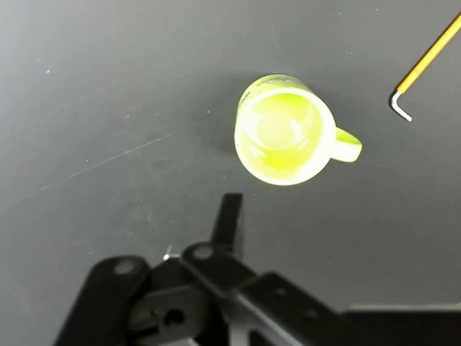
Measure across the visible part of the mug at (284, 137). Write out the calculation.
True size ≈ 8.8 cm
Opposite edges: (248, 171), (324, 103)
Size in the image = √((324 - 248)² + (171 - 103)²) = 102 px
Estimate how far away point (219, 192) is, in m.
0.494
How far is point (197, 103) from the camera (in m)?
0.459
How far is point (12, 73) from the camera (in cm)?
43.2
